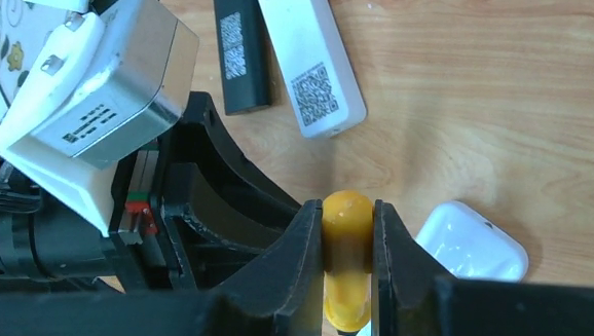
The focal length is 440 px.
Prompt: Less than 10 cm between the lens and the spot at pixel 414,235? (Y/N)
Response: N.

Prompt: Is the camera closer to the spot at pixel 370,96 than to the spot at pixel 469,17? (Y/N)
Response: N.

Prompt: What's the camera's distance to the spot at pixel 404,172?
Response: Approximately 23.2 cm.

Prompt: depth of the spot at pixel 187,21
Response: Approximately 34.9 cm.

